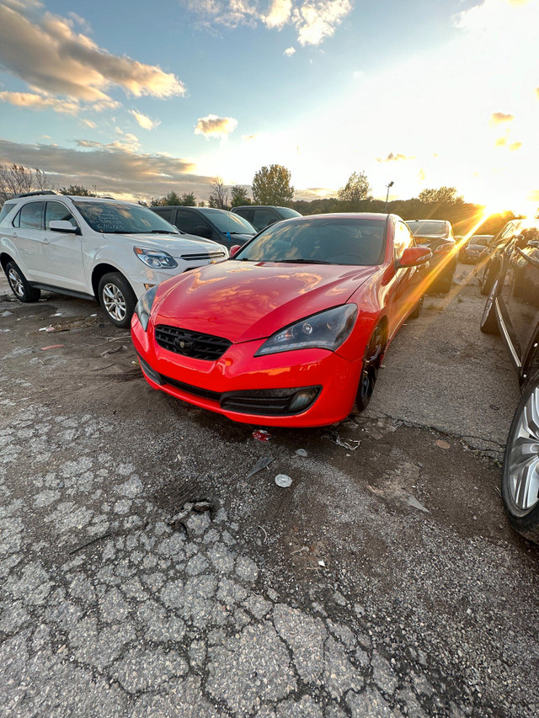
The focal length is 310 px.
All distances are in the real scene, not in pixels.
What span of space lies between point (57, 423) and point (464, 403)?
3346 millimetres

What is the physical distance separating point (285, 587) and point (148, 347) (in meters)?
1.69

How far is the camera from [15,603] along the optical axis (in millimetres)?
1264

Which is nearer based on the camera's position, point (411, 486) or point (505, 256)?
point (411, 486)

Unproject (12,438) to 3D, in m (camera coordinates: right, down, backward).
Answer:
(-1.79, 0.56, -2.19)

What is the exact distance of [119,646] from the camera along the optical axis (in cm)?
114

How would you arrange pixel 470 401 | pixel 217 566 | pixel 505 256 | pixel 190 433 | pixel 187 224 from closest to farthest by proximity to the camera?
1. pixel 217 566
2. pixel 190 433
3. pixel 470 401
4. pixel 505 256
5. pixel 187 224

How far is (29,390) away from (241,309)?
2.22 meters

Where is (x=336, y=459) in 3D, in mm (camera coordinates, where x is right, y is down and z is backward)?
(438, 655, -2057)

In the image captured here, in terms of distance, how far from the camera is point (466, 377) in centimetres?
327

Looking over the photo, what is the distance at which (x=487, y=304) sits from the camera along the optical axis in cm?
458

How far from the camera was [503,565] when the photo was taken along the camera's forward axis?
1459 mm

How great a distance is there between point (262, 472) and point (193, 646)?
897 mm

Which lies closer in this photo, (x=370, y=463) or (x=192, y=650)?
(x=192, y=650)

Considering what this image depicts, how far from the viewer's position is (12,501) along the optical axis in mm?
1712

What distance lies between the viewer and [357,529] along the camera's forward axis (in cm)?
160

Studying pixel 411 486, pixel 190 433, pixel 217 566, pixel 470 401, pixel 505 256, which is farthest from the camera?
pixel 505 256

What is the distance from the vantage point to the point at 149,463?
2002mm

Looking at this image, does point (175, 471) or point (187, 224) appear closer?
point (175, 471)

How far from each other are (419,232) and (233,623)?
767cm

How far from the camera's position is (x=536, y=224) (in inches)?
125

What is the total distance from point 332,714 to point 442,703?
14.5 inches

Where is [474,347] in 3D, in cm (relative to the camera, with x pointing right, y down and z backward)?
(268, -15, -411)
